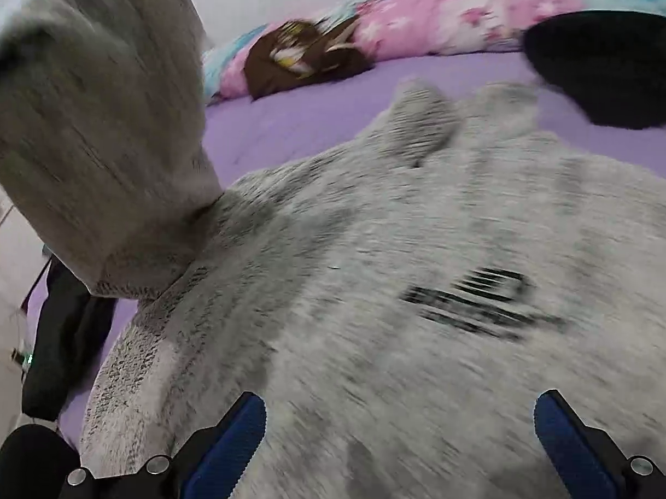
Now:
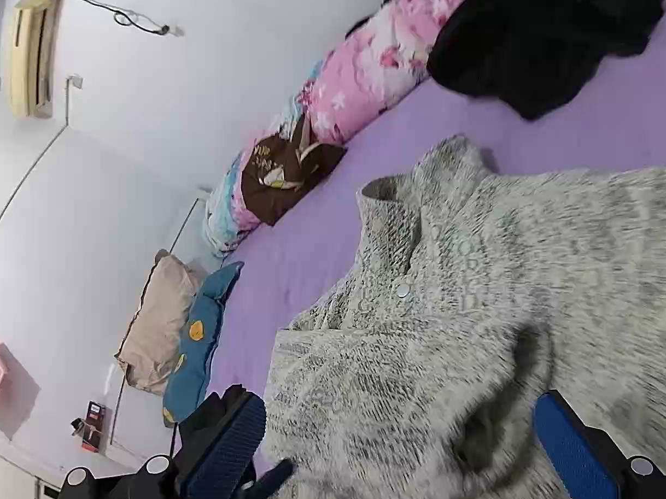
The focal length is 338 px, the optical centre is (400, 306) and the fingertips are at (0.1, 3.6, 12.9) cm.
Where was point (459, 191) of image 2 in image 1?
[515, 125]
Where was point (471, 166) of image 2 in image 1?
[534, 116]
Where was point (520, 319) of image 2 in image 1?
[563, 246]
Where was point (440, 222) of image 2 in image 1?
[485, 137]
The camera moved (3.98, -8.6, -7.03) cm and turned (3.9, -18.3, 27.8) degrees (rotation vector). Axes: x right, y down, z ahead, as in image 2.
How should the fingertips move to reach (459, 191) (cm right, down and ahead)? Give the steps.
Match in image 1: (515, 125)
Lens distortion: too large to triangulate
Depth by eye ≈ 31.4 cm
Right of the camera ≈ 5.8 cm
Down from the camera ≈ -11.3 cm
Offset = (right, down, depth) − fingertips = (5.8, -11.3, 31.4) − (0.1, 3.6, 12.9) = (5.7, -14.9, 18.5) cm
Would the fingertips close on that exact spot? no
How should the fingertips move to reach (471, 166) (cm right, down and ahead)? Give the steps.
Match in image 1: (534, 116)
Lens distortion: too large to triangulate
Depth by eye ≈ 31.6 cm
Right of the camera ≈ 7.2 cm
Down from the camera ≈ -14.1 cm
Offset = (right, down, depth) − fingertips = (7.2, -14.1, 31.6) − (0.1, 3.6, 12.9) = (7.1, -17.7, 18.7) cm
Would the fingertips close on that exact spot? no
